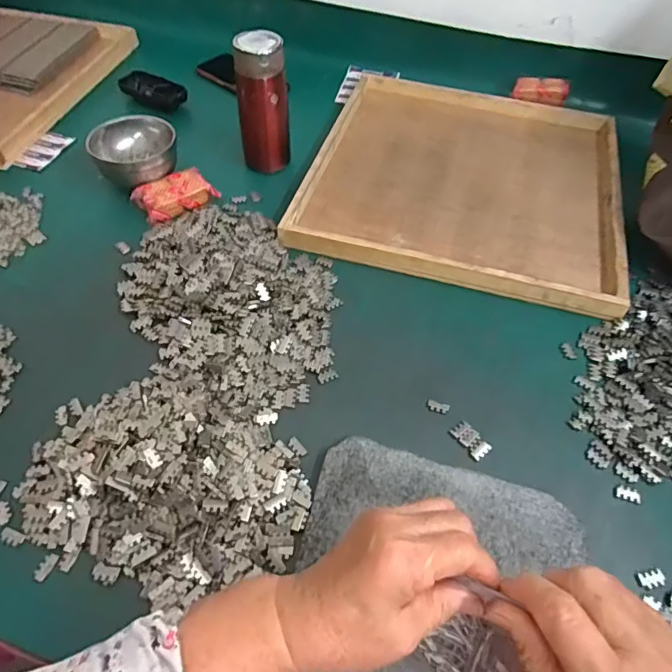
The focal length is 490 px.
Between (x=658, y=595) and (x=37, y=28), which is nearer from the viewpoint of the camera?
(x=658, y=595)

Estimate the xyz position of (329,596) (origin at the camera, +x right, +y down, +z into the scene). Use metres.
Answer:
(-0.003, 0.140, 0.262)

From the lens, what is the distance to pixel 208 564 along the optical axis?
373 millimetres

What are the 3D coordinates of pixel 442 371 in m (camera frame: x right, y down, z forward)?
(0.108, 0.036, 0.498)

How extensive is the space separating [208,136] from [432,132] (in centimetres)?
34.2

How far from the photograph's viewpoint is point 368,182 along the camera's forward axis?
67.7 cm

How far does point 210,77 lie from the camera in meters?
0.86

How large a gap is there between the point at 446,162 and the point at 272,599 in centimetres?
61.8

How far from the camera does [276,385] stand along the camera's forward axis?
475 millimetres

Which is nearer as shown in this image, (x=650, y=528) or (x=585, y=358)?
(x=650, y=528)

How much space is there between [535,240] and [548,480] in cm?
30.5

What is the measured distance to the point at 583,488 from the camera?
427mm

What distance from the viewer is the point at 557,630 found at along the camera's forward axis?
22.8 centimetres

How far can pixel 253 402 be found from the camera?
470 mm

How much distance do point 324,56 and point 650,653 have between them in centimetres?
92.7

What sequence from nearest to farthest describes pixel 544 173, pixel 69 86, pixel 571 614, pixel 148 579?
pixel 571 614
pixel 148 579
pixel 544 173
pixel 69 86

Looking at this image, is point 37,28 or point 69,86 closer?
point 69,86

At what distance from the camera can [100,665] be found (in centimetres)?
24.7

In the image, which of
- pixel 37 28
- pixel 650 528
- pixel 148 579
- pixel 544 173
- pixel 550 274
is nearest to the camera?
pixel 148 579

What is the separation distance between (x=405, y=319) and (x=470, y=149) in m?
0.33

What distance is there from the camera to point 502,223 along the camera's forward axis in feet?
2.04

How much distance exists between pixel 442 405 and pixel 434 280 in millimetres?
163

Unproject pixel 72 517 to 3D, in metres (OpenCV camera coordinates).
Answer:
(-0.212, 0.146, 0.394)
